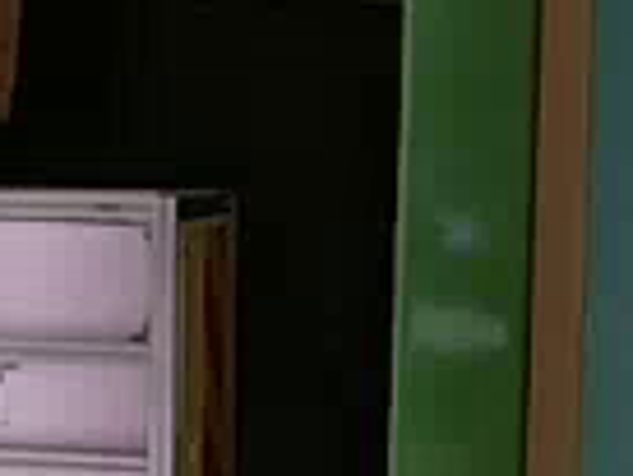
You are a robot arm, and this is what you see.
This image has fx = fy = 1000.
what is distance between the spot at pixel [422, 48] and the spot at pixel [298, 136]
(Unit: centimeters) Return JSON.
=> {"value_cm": 81}
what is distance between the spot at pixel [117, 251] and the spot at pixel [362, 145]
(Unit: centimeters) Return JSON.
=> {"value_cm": 47}
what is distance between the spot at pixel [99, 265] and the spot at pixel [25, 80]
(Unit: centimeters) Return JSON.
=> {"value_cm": 52}
